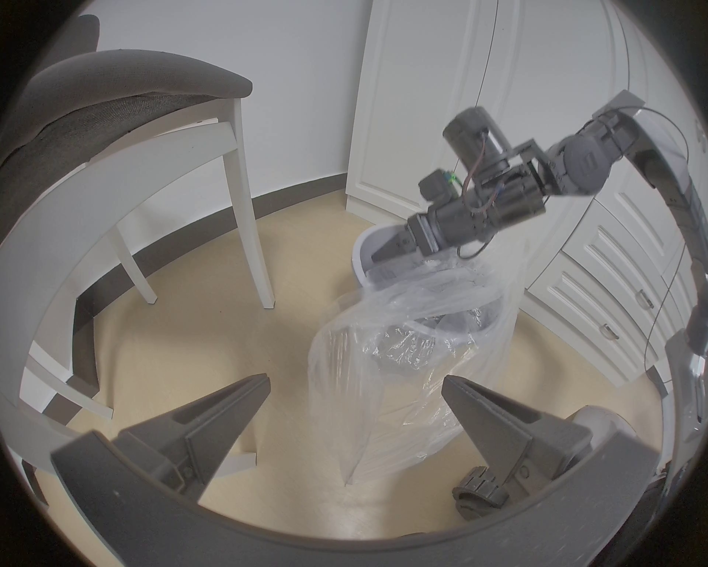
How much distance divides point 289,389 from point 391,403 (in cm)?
19.9

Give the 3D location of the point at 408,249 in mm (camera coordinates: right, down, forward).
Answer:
(66, -43, 223)

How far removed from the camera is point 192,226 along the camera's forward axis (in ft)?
1.700

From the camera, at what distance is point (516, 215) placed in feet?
0.502

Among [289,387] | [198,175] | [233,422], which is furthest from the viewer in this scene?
[198,175]

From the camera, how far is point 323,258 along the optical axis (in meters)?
0.609

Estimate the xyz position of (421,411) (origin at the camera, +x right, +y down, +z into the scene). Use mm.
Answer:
(135, 253, 328)

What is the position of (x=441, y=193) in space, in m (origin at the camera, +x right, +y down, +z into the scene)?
(0.102, -0.107, 0.197)

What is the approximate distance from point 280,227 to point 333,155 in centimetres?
49.6

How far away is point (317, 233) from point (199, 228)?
17.25 inches

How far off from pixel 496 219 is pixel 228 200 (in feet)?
2.565

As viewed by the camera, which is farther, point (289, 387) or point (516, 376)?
point (516, 376)

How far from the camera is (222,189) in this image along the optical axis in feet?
1.783

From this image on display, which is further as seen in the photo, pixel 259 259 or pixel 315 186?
pixel 315 186

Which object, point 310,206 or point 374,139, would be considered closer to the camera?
point 374,139

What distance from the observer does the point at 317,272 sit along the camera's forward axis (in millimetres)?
562

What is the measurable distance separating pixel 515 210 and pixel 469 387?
182 millimetres

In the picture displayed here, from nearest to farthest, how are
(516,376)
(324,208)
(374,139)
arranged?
(516,376) → (374,139) → (324,208)

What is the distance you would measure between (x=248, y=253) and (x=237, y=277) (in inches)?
9.00

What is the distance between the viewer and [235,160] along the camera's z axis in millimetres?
208

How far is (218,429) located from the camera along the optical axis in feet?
0.164

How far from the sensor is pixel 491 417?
50 mm

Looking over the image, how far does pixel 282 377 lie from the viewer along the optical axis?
0.344 metres
